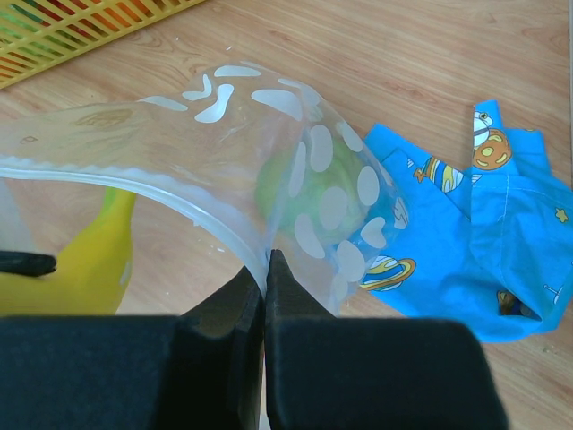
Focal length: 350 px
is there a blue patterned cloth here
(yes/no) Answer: Yes
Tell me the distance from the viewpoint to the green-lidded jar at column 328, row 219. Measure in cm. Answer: I can't find the green-lidded jar in this picture.
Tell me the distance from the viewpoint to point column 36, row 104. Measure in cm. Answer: About 42.9 cm
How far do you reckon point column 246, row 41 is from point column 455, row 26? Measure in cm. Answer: About 21.1 cm
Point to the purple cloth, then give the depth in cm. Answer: This photo doesn't show any purple cloth.
